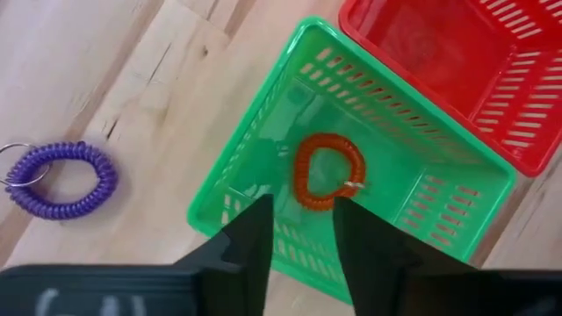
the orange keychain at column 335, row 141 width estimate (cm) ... 4.9
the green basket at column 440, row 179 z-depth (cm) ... 19.8
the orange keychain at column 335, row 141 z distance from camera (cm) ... 18.7
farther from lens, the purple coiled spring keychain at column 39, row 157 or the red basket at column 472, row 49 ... red basket
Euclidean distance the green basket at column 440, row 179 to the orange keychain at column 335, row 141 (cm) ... 8.1
